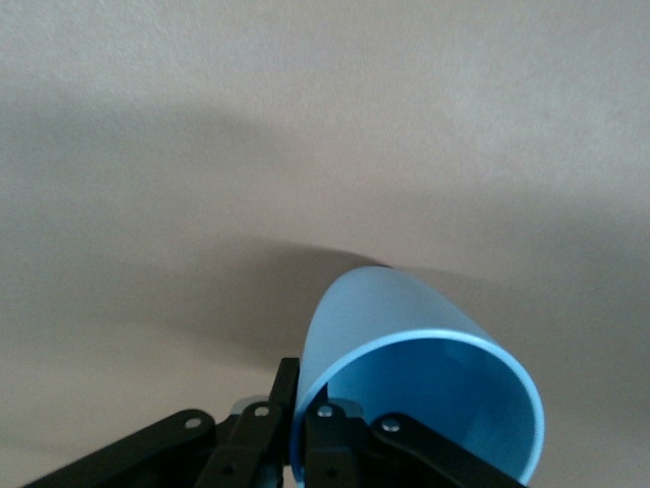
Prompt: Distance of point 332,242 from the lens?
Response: Estimated at 8.2 inches.

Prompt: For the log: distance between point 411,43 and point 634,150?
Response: That's roughly 4.7 inches.

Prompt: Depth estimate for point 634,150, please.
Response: Around 7.4 inches.

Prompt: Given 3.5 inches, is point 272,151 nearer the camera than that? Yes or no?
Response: No

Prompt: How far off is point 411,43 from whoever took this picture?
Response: About 7.0 inches from the camera.

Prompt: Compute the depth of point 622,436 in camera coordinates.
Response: Approximately 9.4 inches.

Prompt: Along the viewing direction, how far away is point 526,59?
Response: I'd say 7.0 inches.

